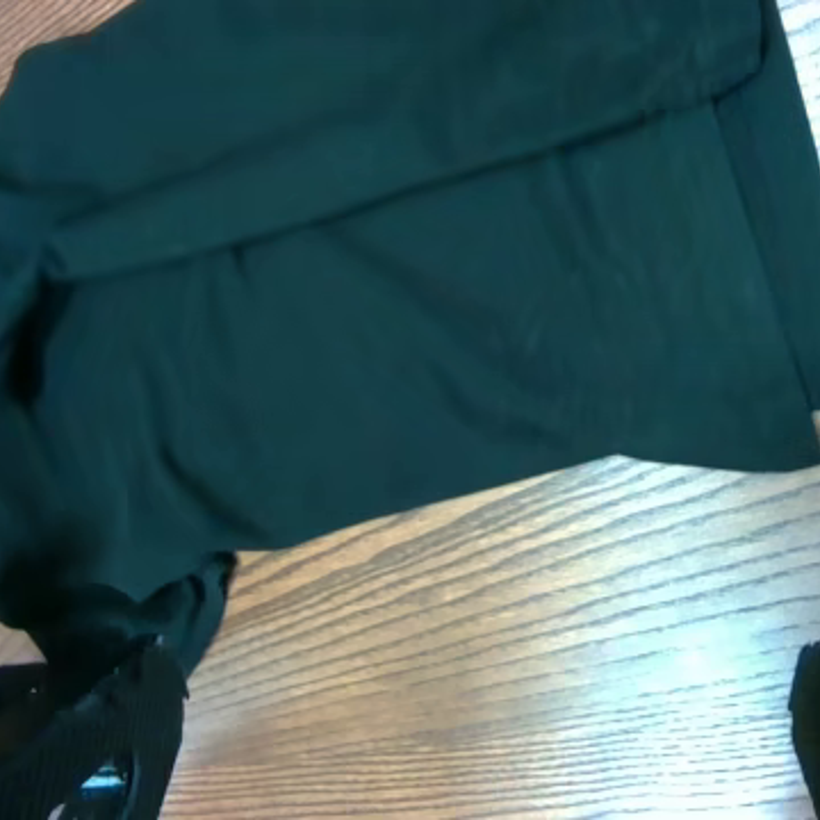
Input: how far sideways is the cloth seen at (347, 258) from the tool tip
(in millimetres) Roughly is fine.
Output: 66 millimetres left
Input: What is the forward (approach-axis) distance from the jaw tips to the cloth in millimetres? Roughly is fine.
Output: 269 millimetres
